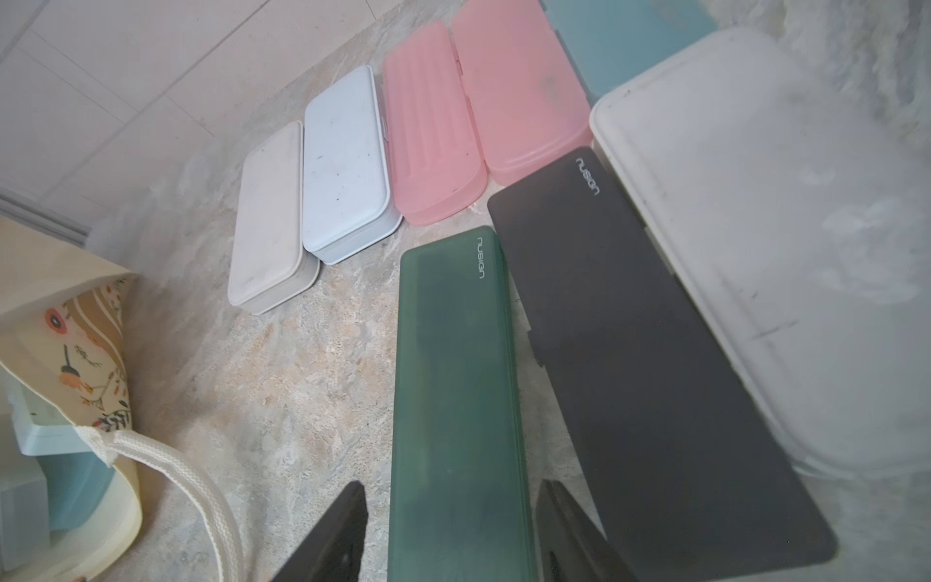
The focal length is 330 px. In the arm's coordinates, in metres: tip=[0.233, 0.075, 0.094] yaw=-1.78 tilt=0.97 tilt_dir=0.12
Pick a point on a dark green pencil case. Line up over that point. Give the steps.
Dark green pencil case: pixel (454, 377)
Spot straight below the gripper: (515, 483)
Offset right in the picture: about -0.029 m
Offset up in the picture: about 0.047 m
Picture right, in the arm's axes = (cos(yaw), sin(yaw)) = (cos(-1.78), sin(-1.78)) = (-0.208, -0.978)
Picture up, in the arm's axes = (-sin(yaw), cos(yaw)) = (0.978, -0.208)
Move = offset right * picture right + offset up * picture up = -0.029 * (-0.208, -0.978) + 0.047 * (0.978, -0.208) = (0.052, 0.019) m
Goal = tip + move = (0.233, 0.075) + (0.052, 0.019) = (0.285, 0.094) m
Length of the move = sqrt(0.052^2 + 0.019^2) = 0.055 m
Lined up before the move (within 0.02 m)? 0.055 >= 0.02, so no
